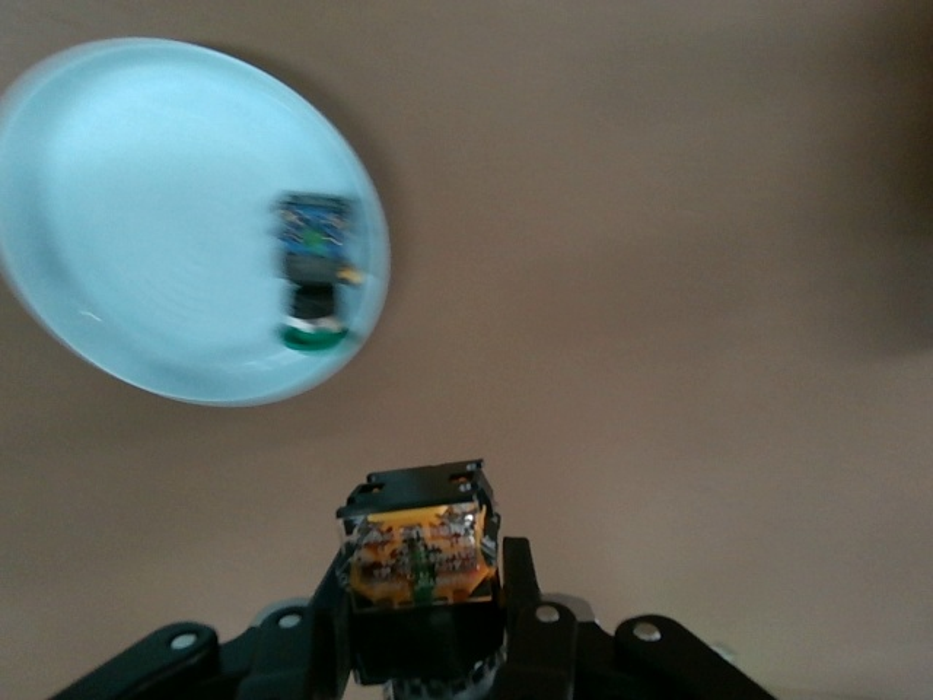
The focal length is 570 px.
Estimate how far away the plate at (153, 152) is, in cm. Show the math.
Real span ~ 18.5 cm
Opposite edges: (194, 45), (194, 401)
Span in pixels = 401 - 45 = 356 px
Depth = focal length * real span / span in pixels = 570 * 18.5 / 356 = 29.6 cm
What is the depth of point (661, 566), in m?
0.461
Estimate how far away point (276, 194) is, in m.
0.290
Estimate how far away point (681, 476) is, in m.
0.415
